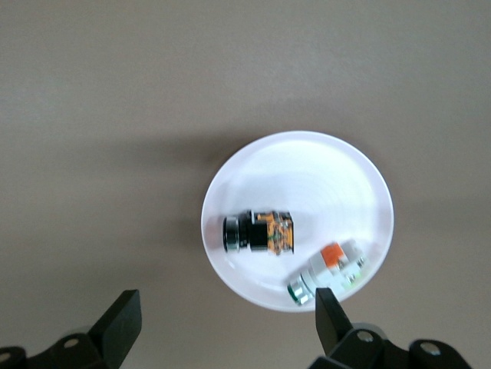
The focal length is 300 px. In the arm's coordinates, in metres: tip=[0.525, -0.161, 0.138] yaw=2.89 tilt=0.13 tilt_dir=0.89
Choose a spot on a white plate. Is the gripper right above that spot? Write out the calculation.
White plate: at (309, 174)
Spot straight below the gripper: (242, 215)
Error right in the picture ≈ 0.065 m
Error up in the picture ≈ 0.039 m
Picture right, in the arm's axes = (cos(yaw), sin(yaw)) = (cos(2.89), sin(2.89)) = (-0.969, 0.249)
Picture up, in the arm's axes = (-sin(yaw), cos(yaw)) = (-0.249, -0.969)
Move = error right × picture right + error up × picture up = 0.065 × (-0.969, 0.249) + 0.039 × (-0.249, -0.969) = (-0.073, -0.022) m
Target = tip + move = (0.525, -0.161) + (-0.073, -0.022) = (0.452, -0.183) m
Distance to move = √((-0.073)² + (-0.022)²) = 0.076 m
Lined up (within 0.02 m)? 0.076 ≥ 0.02, so no
